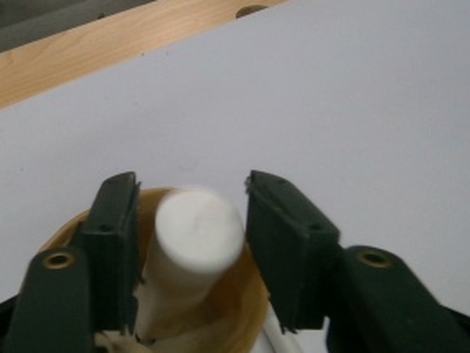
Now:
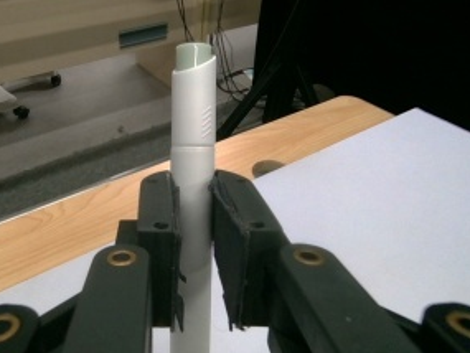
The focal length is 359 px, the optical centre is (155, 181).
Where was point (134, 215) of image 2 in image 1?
[94, 63]
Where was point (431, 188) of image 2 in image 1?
[444, 28]
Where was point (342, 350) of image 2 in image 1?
on the gripper
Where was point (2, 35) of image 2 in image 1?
out of view
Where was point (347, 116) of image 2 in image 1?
out of view
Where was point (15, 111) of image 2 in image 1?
out of view
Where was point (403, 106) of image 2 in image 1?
out of view
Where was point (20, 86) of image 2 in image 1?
out of view
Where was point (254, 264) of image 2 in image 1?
on the gripper
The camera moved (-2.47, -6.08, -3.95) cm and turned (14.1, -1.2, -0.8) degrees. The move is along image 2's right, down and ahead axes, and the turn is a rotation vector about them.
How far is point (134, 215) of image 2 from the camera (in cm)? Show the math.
Match in image 1: (94, 63)
Lens distortion: small
Corrected for the turn = (94, 63) rotated by (-14.1, 1.2, 0.8) degrees = (105, 155)
Parallax in y = 155 - 215 = -60 px
Pixels from centre = 155 - 181 = -26 px
Depth = (focal length × move down - pixels from centre × move ahead) / parallax = (359 × (-6.08) - (-26) × (-3.95)) / (-60) = (-2182.72 - 102.7) / (-60) = -2285.42 / (-60) = 38.1 cm
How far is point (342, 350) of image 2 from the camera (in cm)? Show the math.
Match in image 1: it moves with the camera, so can't triangulate
Estimated depth ≈ 4.9 cm
